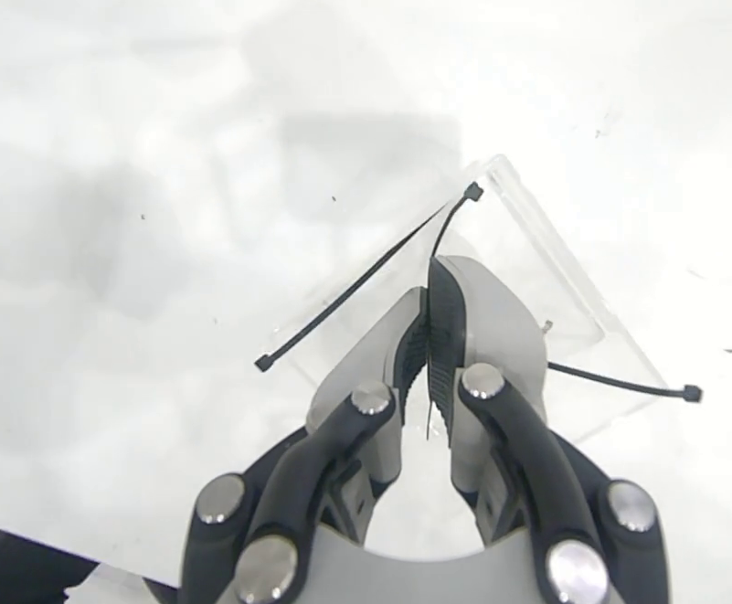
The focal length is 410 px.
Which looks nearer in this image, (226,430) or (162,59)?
(162,59)

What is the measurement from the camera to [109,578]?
1303mm

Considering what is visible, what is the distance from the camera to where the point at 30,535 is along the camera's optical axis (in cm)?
25.1

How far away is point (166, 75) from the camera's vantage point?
6.42 inches

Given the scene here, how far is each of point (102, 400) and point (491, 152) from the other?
0.693 ft

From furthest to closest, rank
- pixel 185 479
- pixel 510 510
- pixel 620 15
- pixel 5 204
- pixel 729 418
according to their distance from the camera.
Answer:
1. pixel 185 479
2. pixel 5 204
3. pixel 729 418
4. pixel 620 15
5. pixel 510 510

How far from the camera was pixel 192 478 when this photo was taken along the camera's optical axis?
222 millimetres

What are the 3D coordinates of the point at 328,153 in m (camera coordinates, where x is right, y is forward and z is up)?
(-0.013, 0.159, 0.058)

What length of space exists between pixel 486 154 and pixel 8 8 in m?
0.186

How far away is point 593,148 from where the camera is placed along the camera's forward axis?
138 mm

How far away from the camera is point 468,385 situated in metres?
0.083

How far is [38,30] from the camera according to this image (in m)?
0.168

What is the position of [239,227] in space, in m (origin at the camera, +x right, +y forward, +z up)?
(-0.050, 0.176, 0.031)

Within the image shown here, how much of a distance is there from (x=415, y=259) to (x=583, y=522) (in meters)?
0.117

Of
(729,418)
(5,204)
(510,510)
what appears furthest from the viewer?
(5,204)

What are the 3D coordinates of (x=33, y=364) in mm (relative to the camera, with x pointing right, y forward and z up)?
(-152, 218, -28)

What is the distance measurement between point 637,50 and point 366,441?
15.5cm

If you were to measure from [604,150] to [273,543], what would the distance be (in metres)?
0.156

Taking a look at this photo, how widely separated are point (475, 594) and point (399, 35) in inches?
6.32

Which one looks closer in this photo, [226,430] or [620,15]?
[620,15]

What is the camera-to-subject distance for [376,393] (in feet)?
0.278

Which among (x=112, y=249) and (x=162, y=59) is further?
(x=112, y=249)

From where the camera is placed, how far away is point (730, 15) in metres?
0.117
